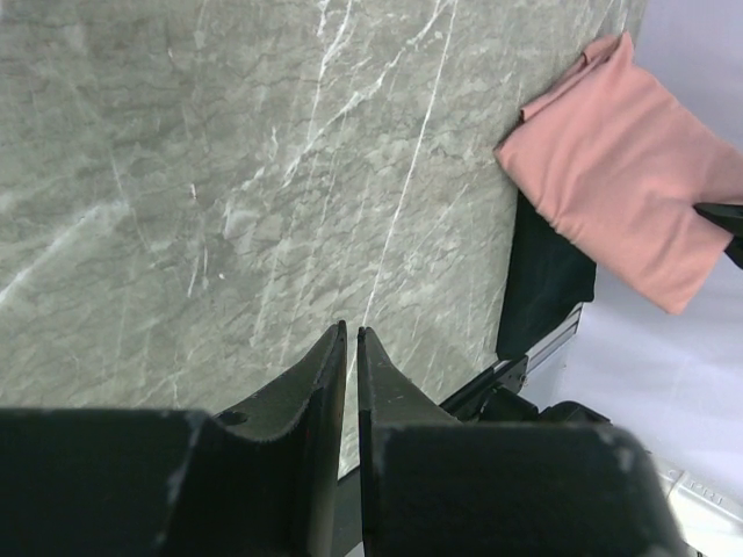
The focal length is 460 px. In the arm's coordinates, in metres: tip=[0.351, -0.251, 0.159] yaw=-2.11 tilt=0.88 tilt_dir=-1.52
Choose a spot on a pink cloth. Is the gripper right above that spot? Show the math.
Pink cloth: at (612, 161)
Where the gripper would land: (169, 231)
Error right in the picture ≈ 0.414 m
Error up in the picture ≈ -0.004 m
Picture right, in the arm's axes = (cos(yaw), sin(yaw)) = (cos(-2.11), sin(-2.11)) = (-0.513, -0.858)
Picture up, in the arm's axes = (-sin(yaw), cos(yaw)) = (0.858, -0.513)
Move = error right × picture right + error up × picture up = 0.414 × (-0.513, -0.858) + (-0.004) × (0.858, -0.513) = (-0.216, -0.353) m
New position = tip + move = (0.351, -0.251) + (-0.216, -0.353) = (0.135, -0.604) m
Length of the move = √((-0.216)² + (-0.353)²) = 0.414 m
Lined up (within 0.02 m)? 0.414 ≥ 0.02, so no
